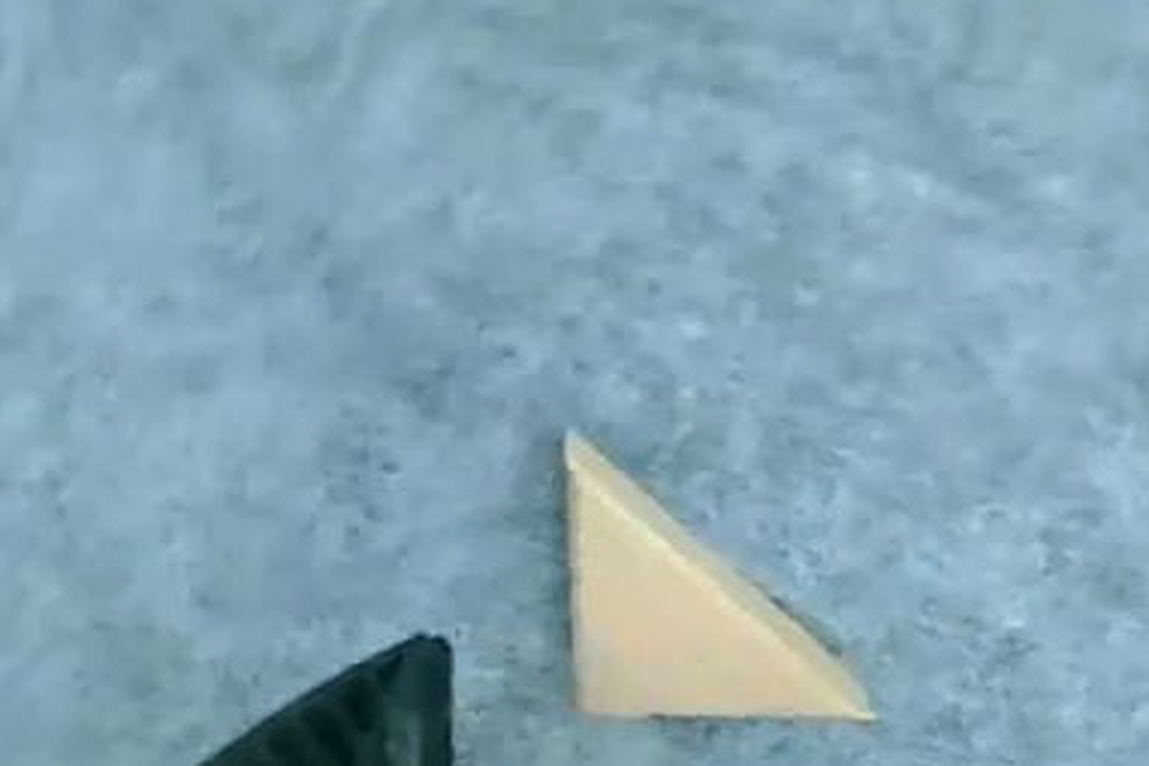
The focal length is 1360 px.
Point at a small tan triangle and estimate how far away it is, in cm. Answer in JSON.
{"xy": [683, 607], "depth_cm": 15.6}
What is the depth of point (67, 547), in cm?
16.6
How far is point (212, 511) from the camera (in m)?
0.162
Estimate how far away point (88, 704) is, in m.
0.176
